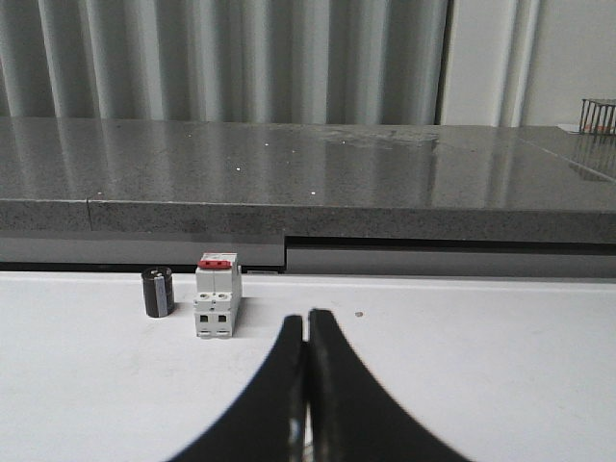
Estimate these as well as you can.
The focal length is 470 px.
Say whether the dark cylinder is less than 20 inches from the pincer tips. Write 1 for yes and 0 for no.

1

